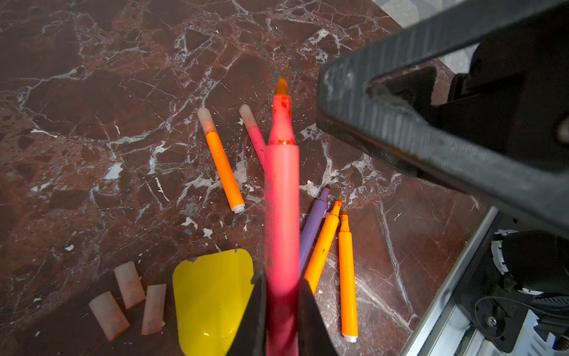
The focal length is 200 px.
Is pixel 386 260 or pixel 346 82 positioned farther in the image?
pixel 386 260

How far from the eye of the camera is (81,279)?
0.188 m

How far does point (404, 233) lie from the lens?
10.20 inches

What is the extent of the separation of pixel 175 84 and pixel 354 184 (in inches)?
10.98

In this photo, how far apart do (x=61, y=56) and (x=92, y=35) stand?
0.050 metres

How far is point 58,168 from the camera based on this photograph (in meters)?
0.217

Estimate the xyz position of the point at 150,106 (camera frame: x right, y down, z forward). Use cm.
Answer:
(-17.6, -8.8, 26.1)

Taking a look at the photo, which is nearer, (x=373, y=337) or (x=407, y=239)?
(x=373, y=337)

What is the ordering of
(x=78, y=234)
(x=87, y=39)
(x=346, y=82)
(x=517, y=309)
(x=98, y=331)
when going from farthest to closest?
1. (x=87, y=39)
2. (x=517, y=309)
3. (x=78, y=234)
4. (x=98, y=331)
5. (x=346, y=82)

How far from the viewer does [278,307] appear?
0.080 meters

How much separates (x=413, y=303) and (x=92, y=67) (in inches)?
19.27

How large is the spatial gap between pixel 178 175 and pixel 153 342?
0.498ft

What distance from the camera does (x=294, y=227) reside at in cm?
8.4

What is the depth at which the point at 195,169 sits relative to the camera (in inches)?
9.54

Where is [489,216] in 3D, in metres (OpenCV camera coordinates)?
(0.293, 0.051, 0.288)

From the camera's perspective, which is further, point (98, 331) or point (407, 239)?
point (407, 239)

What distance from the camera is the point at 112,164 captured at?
22.8 centimetres

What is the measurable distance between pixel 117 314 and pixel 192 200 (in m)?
0.111

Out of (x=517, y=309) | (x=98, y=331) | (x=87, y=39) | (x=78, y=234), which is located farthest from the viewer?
(x=87, y=39)

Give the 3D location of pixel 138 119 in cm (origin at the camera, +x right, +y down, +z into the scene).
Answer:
(-18.4, -6.9, 25.2)

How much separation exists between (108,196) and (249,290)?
178 mm

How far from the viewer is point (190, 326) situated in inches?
6.99

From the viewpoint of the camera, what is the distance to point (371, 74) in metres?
0.061
